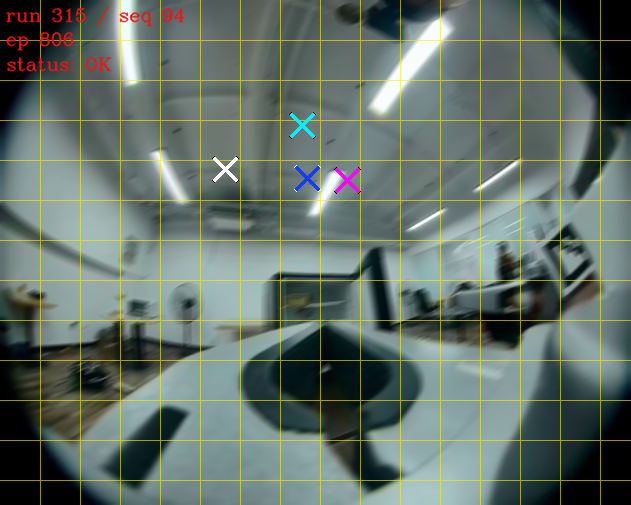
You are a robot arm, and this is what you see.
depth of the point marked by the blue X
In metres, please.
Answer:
2.98 m.
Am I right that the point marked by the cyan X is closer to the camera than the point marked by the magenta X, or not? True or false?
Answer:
True.
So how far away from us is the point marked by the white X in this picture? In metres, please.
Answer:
2.29 m.
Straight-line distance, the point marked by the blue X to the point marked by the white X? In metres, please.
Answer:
1.64 m.
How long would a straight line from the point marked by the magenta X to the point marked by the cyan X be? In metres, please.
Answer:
1.58 m.
